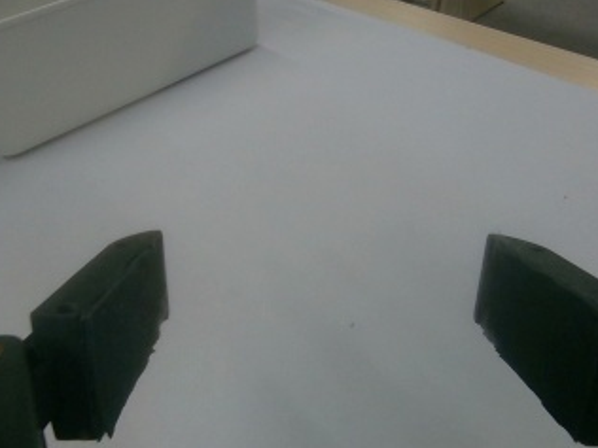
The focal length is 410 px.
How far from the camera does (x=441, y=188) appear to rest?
0.267 m

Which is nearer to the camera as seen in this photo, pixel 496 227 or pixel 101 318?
pixel 101 318

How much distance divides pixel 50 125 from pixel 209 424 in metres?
0.262

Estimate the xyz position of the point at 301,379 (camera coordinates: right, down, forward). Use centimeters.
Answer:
(0.1, 7.3, 19.4)

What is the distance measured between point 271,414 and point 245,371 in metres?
0.024

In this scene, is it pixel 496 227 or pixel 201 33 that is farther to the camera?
pixel 201 33

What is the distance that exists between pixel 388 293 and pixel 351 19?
0.323m

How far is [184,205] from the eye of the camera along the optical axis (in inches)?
10.65

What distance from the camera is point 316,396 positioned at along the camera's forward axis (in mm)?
188

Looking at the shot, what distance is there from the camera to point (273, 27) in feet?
1.398

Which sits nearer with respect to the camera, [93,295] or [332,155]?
[93,295]

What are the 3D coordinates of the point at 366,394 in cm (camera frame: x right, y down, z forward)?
(3.0, 7.8, 18.8)

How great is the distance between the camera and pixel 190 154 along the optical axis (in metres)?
0.303

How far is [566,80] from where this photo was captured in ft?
1.100

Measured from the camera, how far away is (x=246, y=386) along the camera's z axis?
193 millimetres

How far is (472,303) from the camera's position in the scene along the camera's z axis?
0.214 meters

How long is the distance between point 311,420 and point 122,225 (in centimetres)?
16.8

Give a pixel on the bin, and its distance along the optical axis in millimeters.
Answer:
(72,63), 298 millimeters
